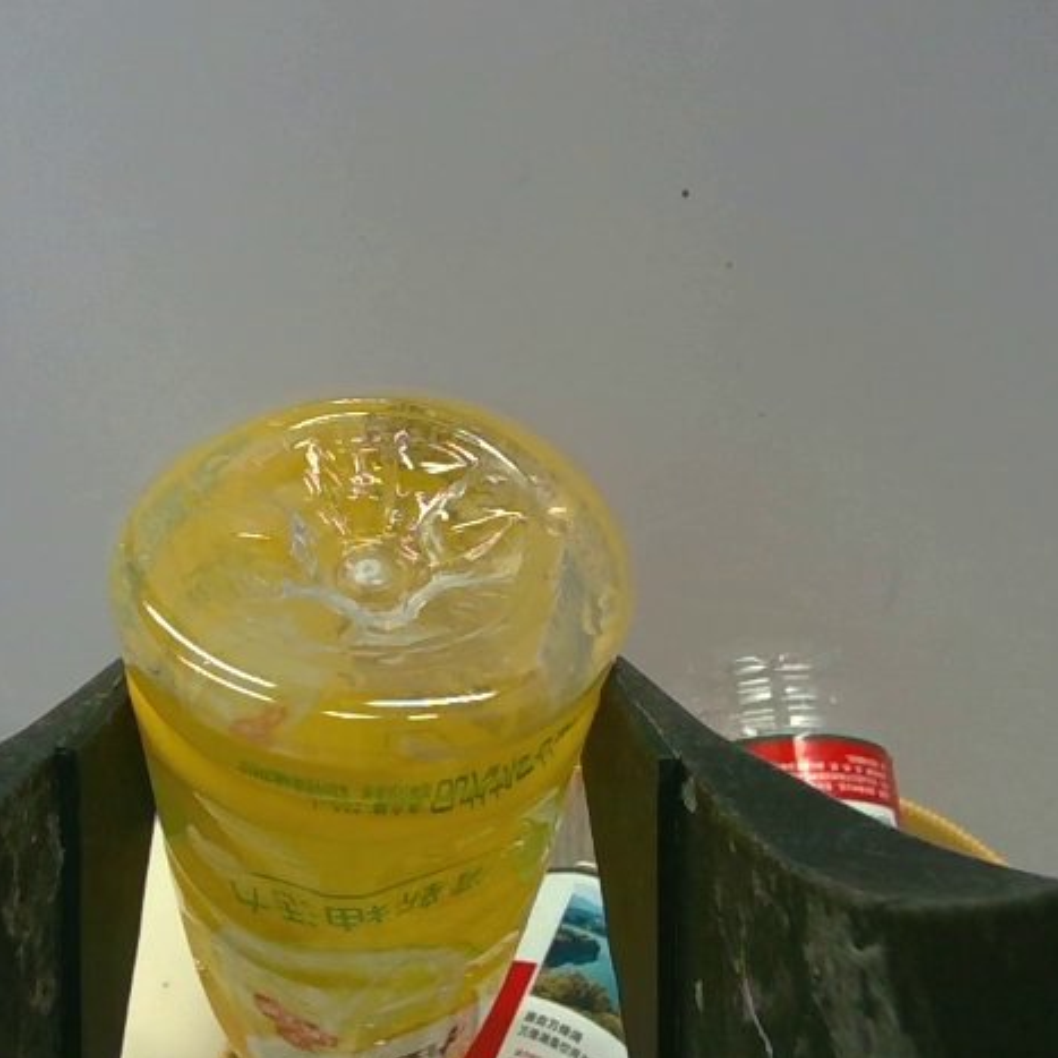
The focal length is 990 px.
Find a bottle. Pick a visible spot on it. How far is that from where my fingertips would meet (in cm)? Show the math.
Where the fingertips would meet: pixel (372, 671), depth ≈ 14.9 cm
Bottle: pixel (372, 590), depth ≈ 11.9 cm
Forward = object depth − fingertip depth = 11.9 − 14.9 = -3.0 cm
Right of the fingertips ≈ 0.1 cm
Down from the fingertips ≈ -1.4 cm
Total distance = √(forward² + right² + down²) = √((-3.0)² + 0.1² + (-1.4)²) = 3.3 cm
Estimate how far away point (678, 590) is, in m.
0.463
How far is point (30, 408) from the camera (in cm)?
57.0
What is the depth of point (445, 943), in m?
0.131
